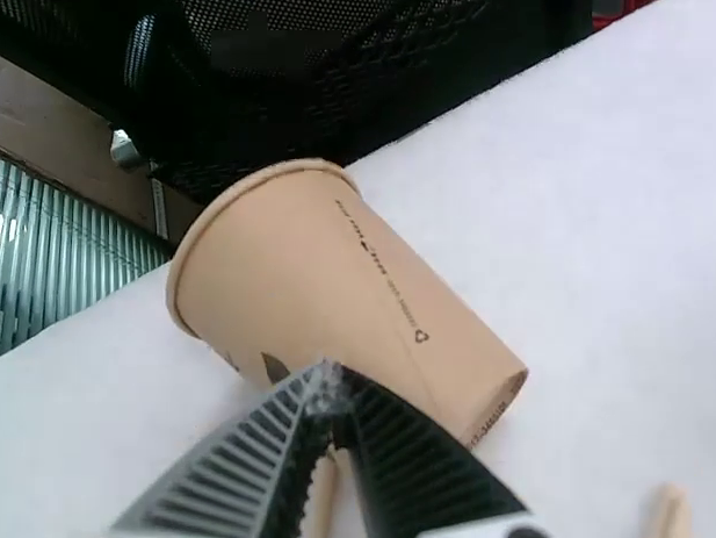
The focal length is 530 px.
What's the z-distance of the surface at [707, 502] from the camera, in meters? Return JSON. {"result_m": 0.120}
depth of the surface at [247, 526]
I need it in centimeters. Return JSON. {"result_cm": 8.4}
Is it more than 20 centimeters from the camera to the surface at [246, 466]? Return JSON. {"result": false}
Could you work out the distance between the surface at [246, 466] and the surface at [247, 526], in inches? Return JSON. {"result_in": 0.5}
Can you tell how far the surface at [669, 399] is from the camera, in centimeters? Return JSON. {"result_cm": 12.9}
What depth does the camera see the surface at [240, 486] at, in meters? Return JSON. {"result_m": 0.091}
